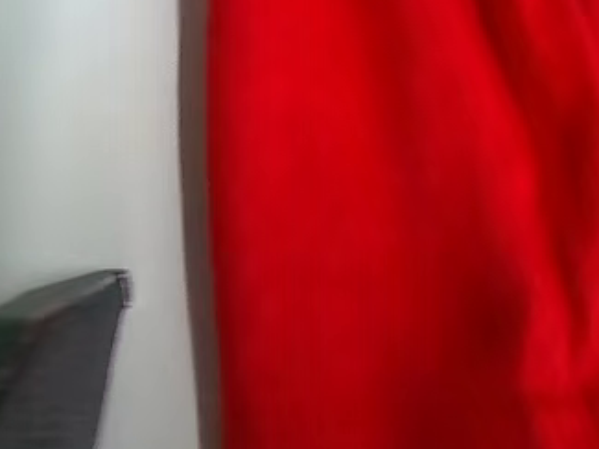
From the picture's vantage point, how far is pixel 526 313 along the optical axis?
10.7 centimetres

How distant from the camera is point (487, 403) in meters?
0.103

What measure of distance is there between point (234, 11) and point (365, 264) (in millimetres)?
43

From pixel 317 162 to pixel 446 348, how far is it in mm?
33

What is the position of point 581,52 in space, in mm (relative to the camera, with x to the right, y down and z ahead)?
(47, -29, 118)

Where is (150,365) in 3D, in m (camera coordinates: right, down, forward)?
(-0.020, 0.019, 0.099)

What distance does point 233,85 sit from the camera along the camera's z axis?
0.108 m

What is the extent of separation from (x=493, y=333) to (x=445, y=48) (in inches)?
1.76

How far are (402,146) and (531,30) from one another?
1.27 inches

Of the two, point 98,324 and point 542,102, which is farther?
point 542,102

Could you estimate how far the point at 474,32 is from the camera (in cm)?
11.8

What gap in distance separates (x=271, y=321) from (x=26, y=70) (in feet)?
0.157

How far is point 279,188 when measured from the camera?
0.342 feet

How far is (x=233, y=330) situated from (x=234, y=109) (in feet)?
0.106

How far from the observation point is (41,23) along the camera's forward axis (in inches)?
4.02

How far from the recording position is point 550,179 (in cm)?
11.6

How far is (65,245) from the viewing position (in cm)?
9.8

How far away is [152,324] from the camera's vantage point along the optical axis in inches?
3.93

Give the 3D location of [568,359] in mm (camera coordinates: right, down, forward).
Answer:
(41, 21, 107)
